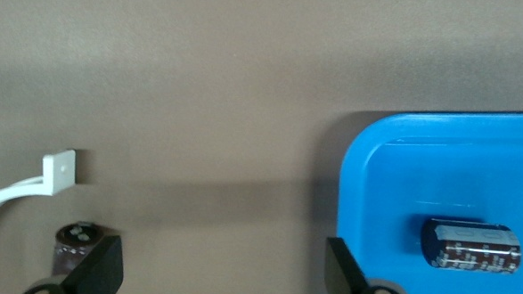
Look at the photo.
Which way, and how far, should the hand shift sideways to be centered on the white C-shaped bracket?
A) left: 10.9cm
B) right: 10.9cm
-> A
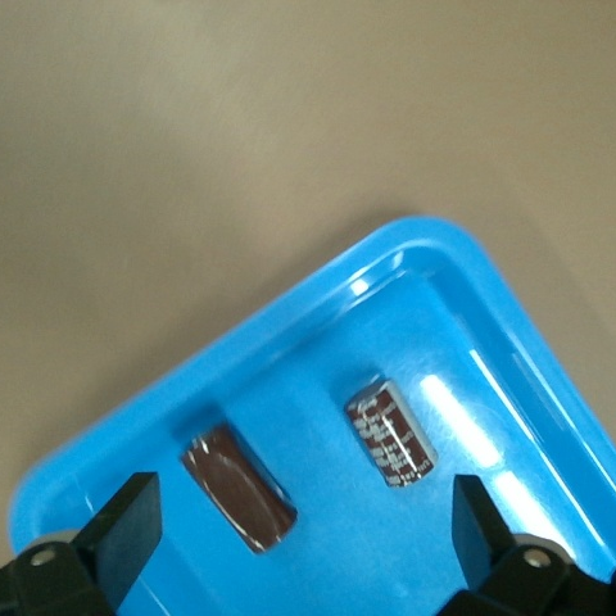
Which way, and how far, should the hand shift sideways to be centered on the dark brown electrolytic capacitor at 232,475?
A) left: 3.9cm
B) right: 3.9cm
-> A
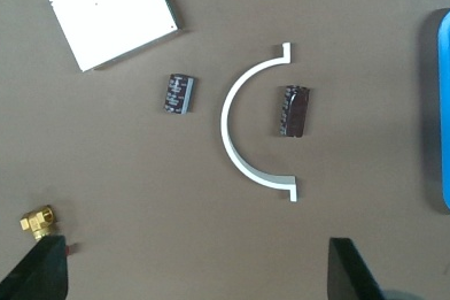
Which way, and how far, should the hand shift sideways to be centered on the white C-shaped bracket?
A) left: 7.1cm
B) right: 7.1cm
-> B
